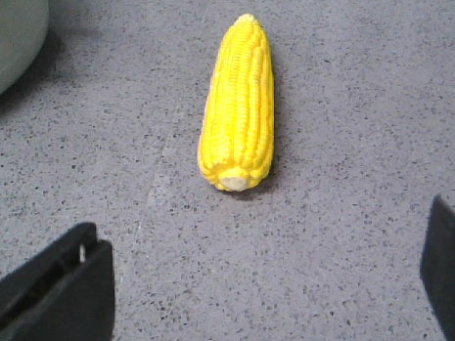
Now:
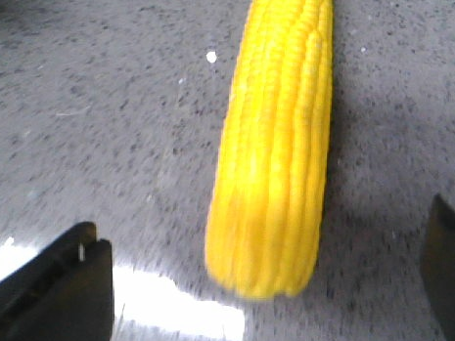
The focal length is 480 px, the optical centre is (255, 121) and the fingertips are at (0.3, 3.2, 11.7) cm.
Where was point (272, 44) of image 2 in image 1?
[233, 51]
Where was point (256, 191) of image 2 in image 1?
[229, 111]
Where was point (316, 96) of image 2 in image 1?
[262, 72]
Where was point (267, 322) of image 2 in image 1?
[245, 222]
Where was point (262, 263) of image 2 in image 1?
[236, 145]
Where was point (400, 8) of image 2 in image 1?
[314, 58]
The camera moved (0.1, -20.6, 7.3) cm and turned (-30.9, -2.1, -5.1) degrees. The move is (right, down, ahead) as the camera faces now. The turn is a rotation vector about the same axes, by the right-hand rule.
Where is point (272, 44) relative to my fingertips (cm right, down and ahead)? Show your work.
Match in image 1: (233, 51)
Lens distortion: small
Corrected for the turn = (233, 51) rotated by (30.9, 2.1, 5.1) degrees = (269, -271)
Disparity in y = -271 − 44 = -315 px
Pixels from centre = -271 − 121 = -392 px
Depth = (focal length × move down − pixels from centre × move ahead) ÷ disparity = (480 × (-20.6) − (-392) × 7.3) ÷ (-315) = (-9888 − (-2861.6)) ÷ (-315) = -7026.4 ÷ (-315) = 22.3 cm
Right of the camera = (x − centre x) × depth ÷ focal length = (272 − 255) × 22.3 ÷ 480 = 0.8 cm
Down from the camera = (y − centre y) × depth ÷ focal length = (44 − 121) × 22.3 ÷ 480 = -3.6 cm
Offset = (right, down, depth) − fingertips = (0.8, -3.6, 22.3) − (0.3, 3.2, 11.7) = (0.5, -6.8, 10.6) cm
Between the fingers? no
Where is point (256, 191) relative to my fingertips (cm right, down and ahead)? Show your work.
Match in image 1: (229, 111)
Lens distortion: small
Corrected for the turn = (229, 111) rotated by (30.9, 2.1, 5.1) degrees = (258, -181)
Disparity in y = -181 − 191 = -372 px
Pixels from centre = -181 − 121 = -302 px
Depth = (focal length × move down − pixels from centre × move ahead) ÷ disparity = (480 × (-20.6) − (-302) × 7.3) ÷ (-372) = (-9888 − (-2204.6)) ÷ (-372) = -7683.4 ÷ (-372) = 20.7 cm
Right of the camera = (x − centre x) × depth ÷ focal length = (256 − 255) × 20.7 ÷ 480 = 0.0 cm
Down from the camera = (y − centre y) × depth ÷ focal length = (191 − 121) × 20.7 ÷ 480 = 3.0 cm
Offset = (right, down, depth) − fingertips = (0.0, 3.0, 20.7) − (0.3, 3.2, 11.7) = (-0.3, -0.2, 9.0) cm
Between the fingers? no
